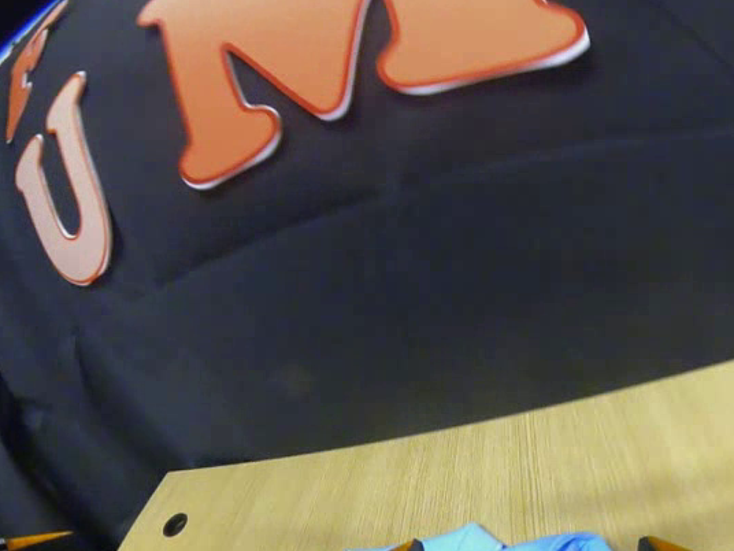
1. how far away is pixel (315, 56) from the camera in this shot
329 mm.
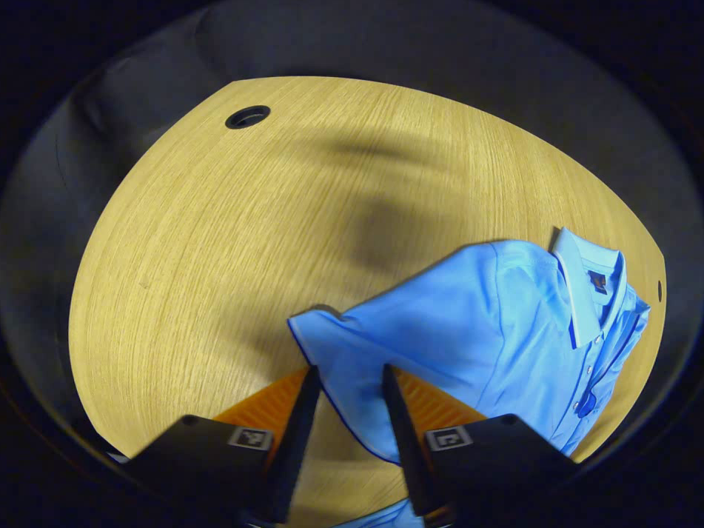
2. how far away is the table located at (209, 242) from the camera in this shot
165 mm.
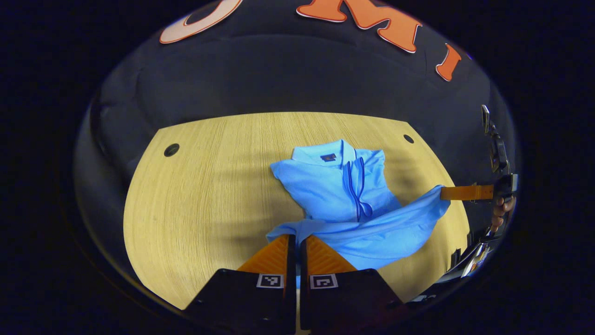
3. how far away is the wooden table located at (209, 186) from the camera in this shot
283 mm.
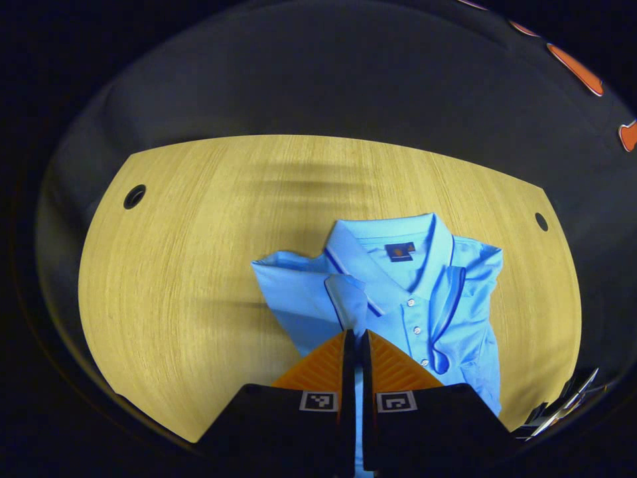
4. how far away is the tabletop located at (197, 252) from the camera in this shot
246 mm.
